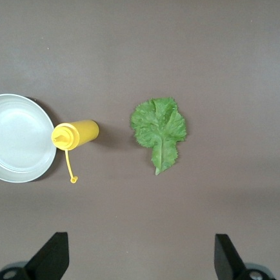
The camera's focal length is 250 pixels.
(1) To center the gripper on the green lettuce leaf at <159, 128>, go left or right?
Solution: right
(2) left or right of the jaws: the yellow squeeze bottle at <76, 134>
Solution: left
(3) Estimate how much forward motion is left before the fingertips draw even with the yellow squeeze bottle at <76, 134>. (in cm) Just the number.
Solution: 27.4
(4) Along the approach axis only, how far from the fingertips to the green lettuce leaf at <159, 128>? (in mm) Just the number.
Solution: 387
